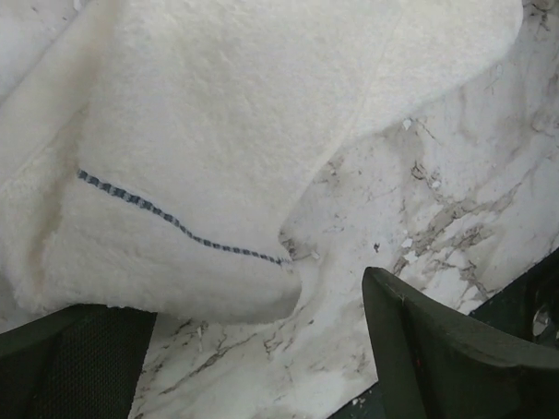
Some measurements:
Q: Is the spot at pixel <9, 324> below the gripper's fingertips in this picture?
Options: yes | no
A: yes
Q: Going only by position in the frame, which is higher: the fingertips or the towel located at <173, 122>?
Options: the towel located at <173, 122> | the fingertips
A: the towel located at <173, 122>
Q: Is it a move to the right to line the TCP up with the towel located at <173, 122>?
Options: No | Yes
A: No
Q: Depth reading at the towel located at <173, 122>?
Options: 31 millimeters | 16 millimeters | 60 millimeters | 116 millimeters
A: 116 millimeters
